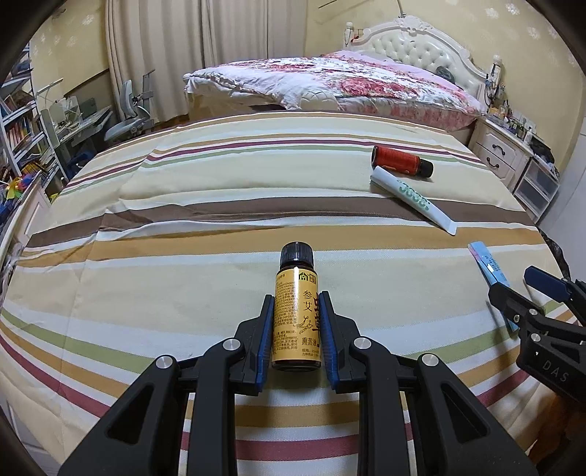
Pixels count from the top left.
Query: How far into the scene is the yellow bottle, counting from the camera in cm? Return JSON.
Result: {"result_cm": 10.0}
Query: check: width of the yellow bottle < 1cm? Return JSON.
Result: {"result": false}
